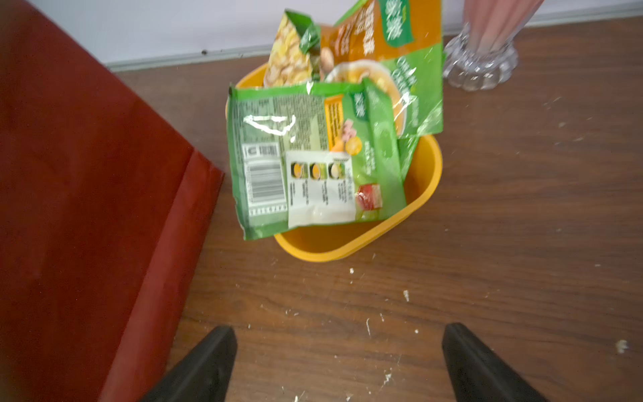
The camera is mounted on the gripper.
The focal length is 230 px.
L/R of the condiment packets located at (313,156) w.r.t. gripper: left
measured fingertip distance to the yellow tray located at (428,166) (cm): 17.4
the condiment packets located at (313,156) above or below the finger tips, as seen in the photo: above
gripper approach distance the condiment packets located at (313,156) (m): 0.140
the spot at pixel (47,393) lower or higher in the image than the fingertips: lower
